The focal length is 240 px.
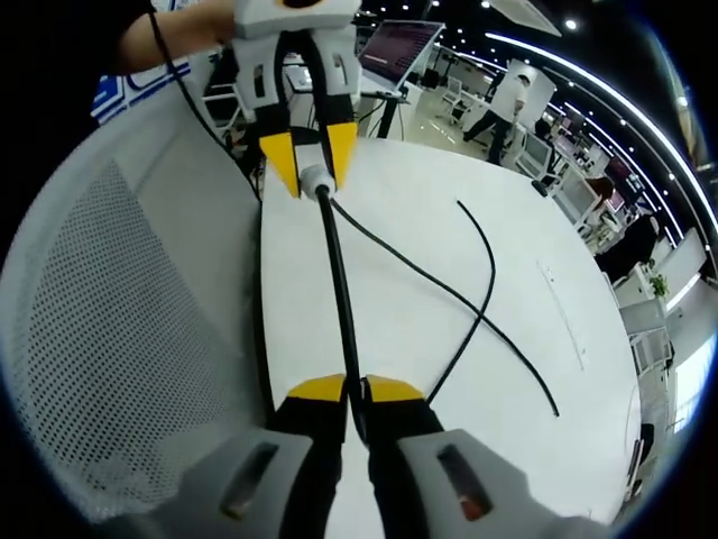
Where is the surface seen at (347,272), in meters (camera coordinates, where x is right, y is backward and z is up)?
(-0.015, -0.307, 0.000)

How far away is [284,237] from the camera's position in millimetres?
317

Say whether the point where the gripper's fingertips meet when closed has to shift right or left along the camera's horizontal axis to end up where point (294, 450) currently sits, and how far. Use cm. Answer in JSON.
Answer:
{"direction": "left", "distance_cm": 2.3}

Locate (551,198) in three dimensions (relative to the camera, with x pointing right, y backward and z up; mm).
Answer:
(917, -804, 350)

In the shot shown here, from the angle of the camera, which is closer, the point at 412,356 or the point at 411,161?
the point at 412,356

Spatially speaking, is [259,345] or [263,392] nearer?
[263,392]

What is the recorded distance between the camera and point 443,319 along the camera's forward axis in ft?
0.980

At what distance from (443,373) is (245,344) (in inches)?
9.22

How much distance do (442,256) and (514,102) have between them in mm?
3752

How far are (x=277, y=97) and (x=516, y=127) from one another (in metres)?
3.996

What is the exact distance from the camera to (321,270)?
300 mm

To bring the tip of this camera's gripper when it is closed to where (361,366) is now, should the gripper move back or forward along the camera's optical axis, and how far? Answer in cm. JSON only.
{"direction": "forward", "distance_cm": 11.7}

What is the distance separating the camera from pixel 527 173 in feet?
7.016

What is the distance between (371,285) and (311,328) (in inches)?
3.83

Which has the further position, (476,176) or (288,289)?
(476,176)

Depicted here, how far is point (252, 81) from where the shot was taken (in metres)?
0.103

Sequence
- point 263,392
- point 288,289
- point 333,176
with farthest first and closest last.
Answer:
point 288,289, point 263,392, point 333,176

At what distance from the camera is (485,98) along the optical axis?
3.448 m

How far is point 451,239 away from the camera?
397mm

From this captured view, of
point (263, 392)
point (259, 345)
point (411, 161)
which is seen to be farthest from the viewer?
point (411, 161)

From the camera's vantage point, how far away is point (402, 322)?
0.284 meters

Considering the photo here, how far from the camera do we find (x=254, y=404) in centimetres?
19.6

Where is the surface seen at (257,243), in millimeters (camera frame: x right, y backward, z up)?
(-149, -326, 43)

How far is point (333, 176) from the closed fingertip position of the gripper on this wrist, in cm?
13.0

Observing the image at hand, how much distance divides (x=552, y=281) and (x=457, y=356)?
37.9cm

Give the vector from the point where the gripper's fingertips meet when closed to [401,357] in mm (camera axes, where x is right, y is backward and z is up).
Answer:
(45, -132, -37)

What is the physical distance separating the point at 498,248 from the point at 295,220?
0.392 m
